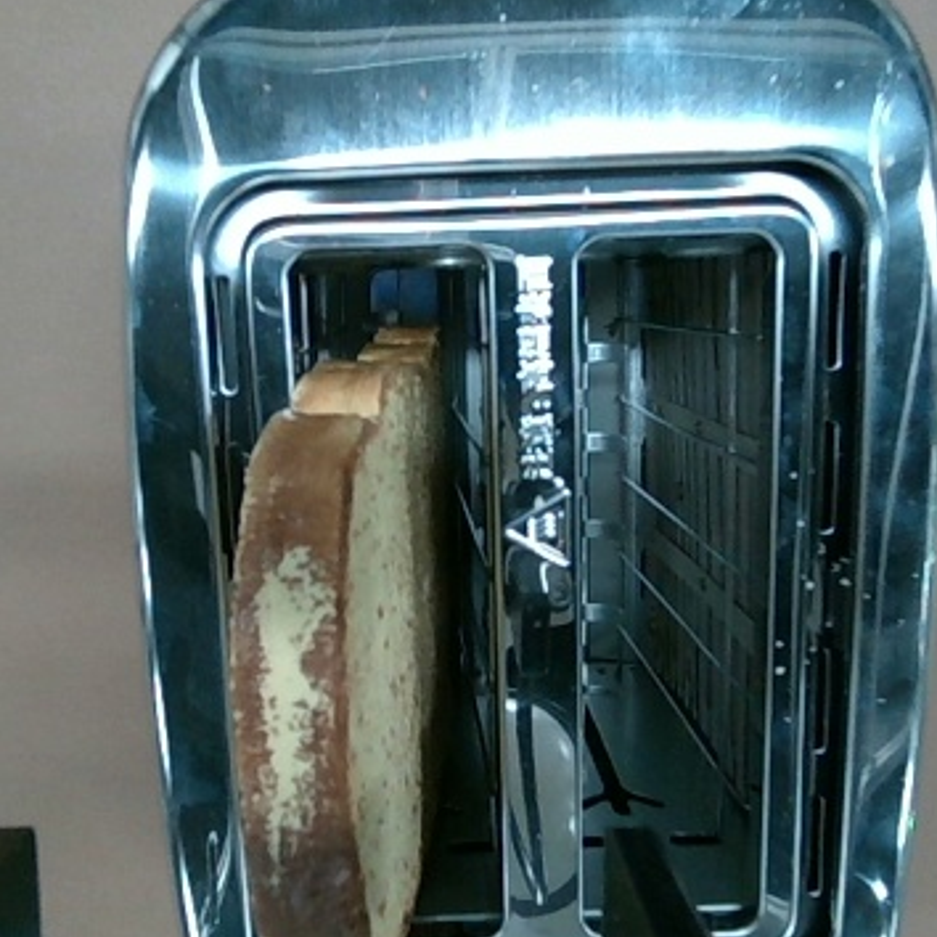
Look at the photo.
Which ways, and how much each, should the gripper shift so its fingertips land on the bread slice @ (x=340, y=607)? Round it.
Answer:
0 centimetres right / 4 centimetres up / 1 centimetre back
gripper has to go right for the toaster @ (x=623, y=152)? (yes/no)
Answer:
Yes
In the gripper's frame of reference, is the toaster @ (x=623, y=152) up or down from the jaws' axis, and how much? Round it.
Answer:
12 centimetres up
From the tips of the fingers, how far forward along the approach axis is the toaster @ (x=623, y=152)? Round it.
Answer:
2 centimetres
